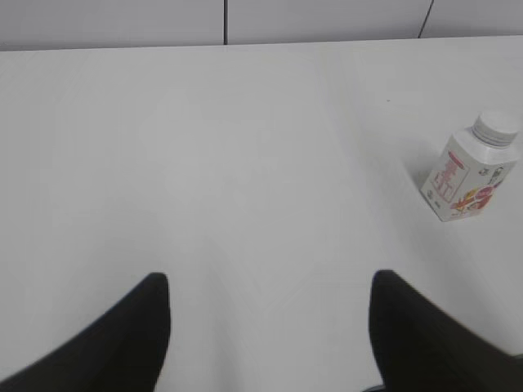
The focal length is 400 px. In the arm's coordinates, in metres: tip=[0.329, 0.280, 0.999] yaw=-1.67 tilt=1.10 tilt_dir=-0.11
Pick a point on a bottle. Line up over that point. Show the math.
Bottle: at (478, 157)
Going straight down, the gripper lands: below the picture
Offset right in the picture ≈ 0.219 m
Offset up in the picture ≈ 0.241 m
Picture right, in the arm's axes = (cos(yaw), sin(yaw)) = (cos(-1.67), sin(-1.67)) = (-0.099, -0.995)
Picture up, in the arm's axes = (-sin(yaw), cos(yaw)) = (0.995, -0.099)
Move = offset right × picture right + offset up × picture up = 0.219 × (-0.099, -0.995) + 0.241 × (0.995, -0.099) = (0.218, -0.242) m
Target = tip + move = (0.329, 0.280) + (0.218, -0.242) = (0.547, 0.038) m
Length of the move = √(0.218² + (-0.242)²) = 0.326 m
Lined up to begin with (within 0.02 m)? 0.326 ≥ 0.02, so no
